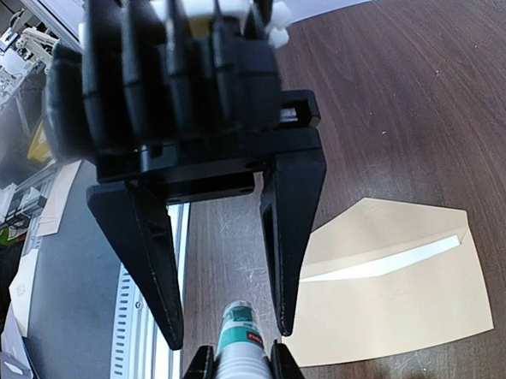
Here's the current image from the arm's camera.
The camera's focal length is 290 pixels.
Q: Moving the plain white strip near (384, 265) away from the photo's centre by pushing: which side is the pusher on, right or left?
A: left
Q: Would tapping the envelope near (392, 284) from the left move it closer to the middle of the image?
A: no
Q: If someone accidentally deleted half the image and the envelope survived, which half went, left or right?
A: left
